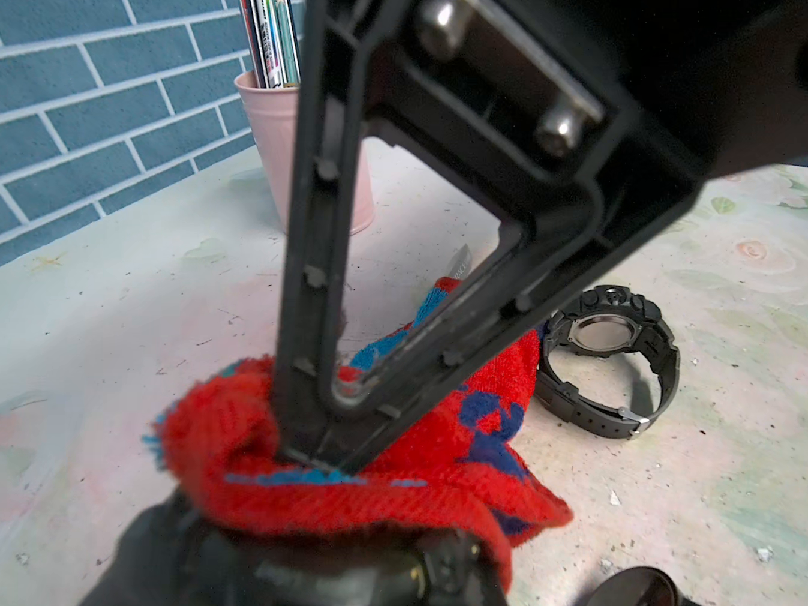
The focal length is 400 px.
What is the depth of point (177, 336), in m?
0.274
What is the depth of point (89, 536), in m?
0.182
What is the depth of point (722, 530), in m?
0.181
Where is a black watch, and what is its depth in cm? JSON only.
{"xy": [609, 321], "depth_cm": 22.5}
